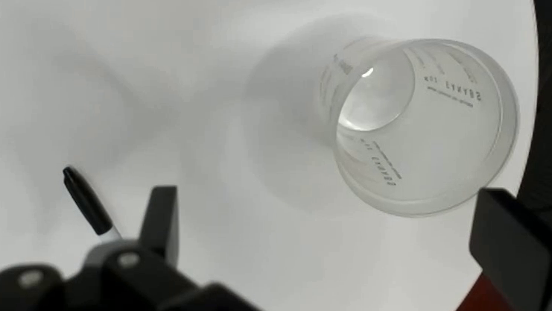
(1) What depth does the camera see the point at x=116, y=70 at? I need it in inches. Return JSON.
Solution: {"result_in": 14.2}
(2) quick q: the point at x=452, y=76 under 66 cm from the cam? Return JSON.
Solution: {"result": true}
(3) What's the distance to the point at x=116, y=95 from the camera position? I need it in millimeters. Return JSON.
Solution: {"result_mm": 367}
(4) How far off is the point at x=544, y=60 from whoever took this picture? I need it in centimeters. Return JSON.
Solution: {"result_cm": 118.1}
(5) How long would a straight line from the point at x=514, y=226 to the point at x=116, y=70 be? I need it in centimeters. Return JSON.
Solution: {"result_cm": 28.4}
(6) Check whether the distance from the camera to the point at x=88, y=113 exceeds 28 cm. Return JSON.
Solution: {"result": true}
